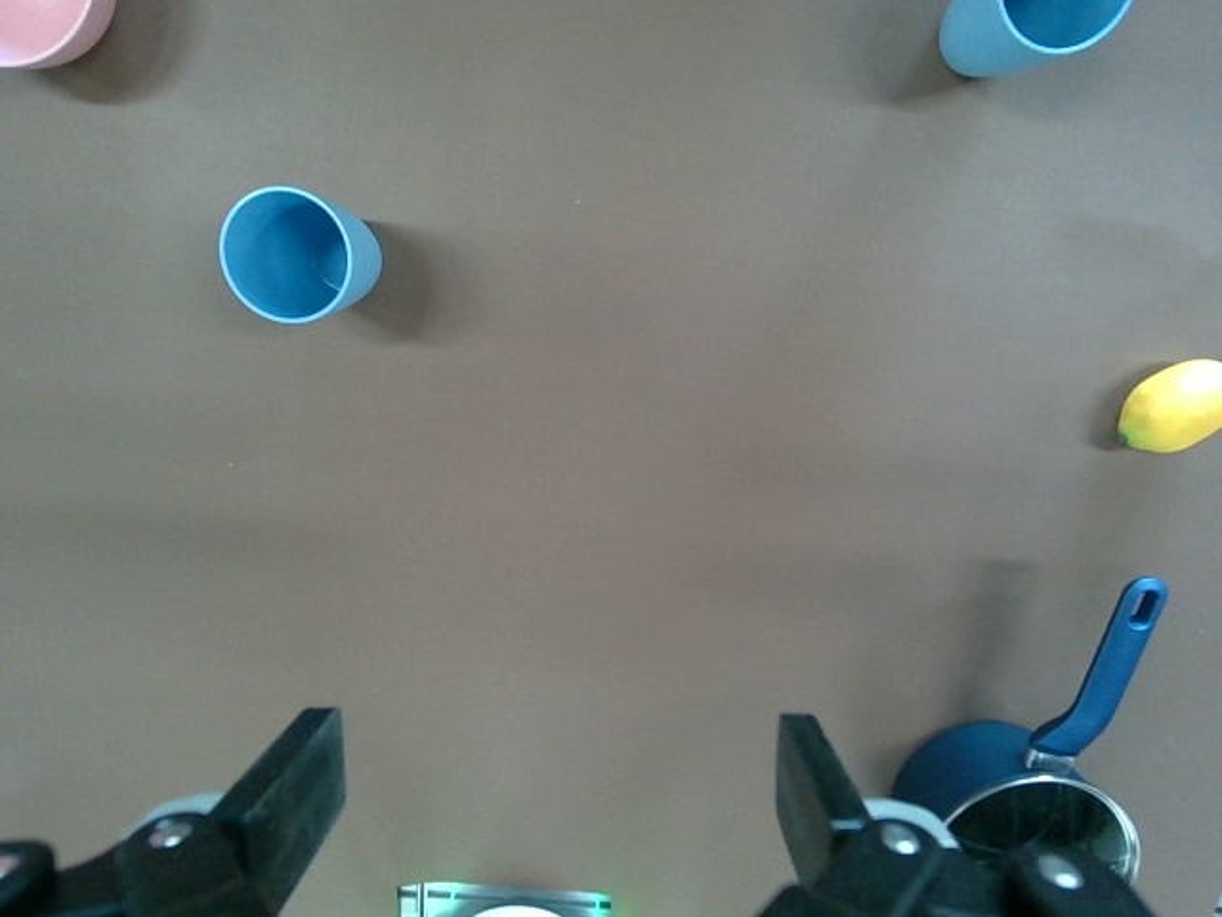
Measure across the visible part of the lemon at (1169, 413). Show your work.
Actual size ≈ 6.5 cm
Endpoints: (1169, 365), (1169, 453)
Apparent size = 453 − 365 = 88 px
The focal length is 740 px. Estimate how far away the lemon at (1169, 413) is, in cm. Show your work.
Depth = focal length × actual size ÷ apparent size = 740 × 6.5 ÷ 88 = 54.7 cm
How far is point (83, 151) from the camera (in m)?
0.52
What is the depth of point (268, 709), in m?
0.63
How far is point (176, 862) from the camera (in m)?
0.10
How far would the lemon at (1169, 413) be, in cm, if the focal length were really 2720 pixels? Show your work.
Depth = focal length × actual size ÷ apparent size = 2720 × 6.5 ÷ 88 = 200.9 cm
